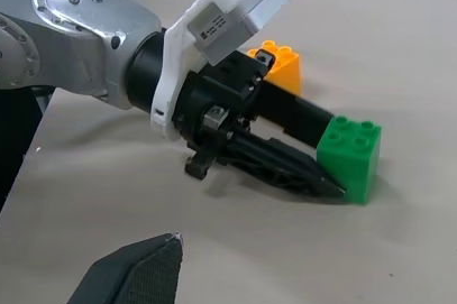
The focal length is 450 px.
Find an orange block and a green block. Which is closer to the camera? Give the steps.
Orange block: at (284, 73), depth: about 30.6 cm
Green block: at (347, 150), depth: about 24.3 cm
Depths: 24.3 < 30.6
Answer: green block
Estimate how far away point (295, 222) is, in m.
0.252
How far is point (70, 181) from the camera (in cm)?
28.4
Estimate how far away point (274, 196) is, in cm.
26.6
